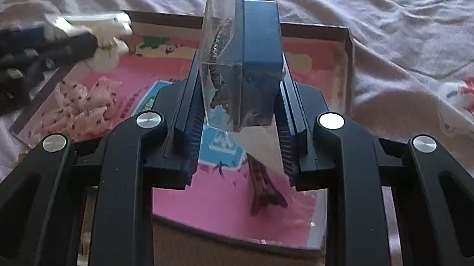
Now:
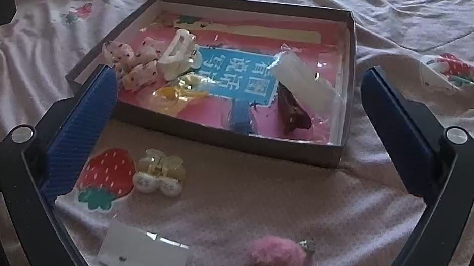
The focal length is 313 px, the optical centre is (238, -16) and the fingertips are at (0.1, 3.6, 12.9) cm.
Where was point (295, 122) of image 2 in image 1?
[267, 200]
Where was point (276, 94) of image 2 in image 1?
[246, 156]
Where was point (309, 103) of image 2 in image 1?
[285, 175]
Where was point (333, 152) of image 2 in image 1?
[309, 252]
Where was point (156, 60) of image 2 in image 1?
[107, 106]
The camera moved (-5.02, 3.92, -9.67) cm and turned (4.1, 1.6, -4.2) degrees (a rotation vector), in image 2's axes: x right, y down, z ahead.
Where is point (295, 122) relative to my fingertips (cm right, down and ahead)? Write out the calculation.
Match in image 1: (267, 200)
Lens distortion: too large to triangulate
Estimated depth: about 26.7 cm
Right of the camera: about 5.3 cm
Down from the camera: about 12.8 cm
Offset = (right, down, depth) - fingertips = (5.3, 12.8, 26.7) - (0.1, 3.6, 12.9) = (5.2, 9.2, 13.8) cm
If I closed now, would that point be between the fingertips? no
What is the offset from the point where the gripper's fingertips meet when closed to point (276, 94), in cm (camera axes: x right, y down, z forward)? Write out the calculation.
Match in image 1: (246, 156)
Lens distortion: too large to triangulate
Estimated depth: about 32.6 cm
Right of the camera: about 4.1 cm
Down from the camera: about 12.1 cm
Offset = (right, down, depth) - fingertips = (4.1, 12.1, 32.6) - (0.1, 3.6, 12.9) = (4.0, 8.5, 19.7) cm
If I closed now, would that point be between the fingertips? no
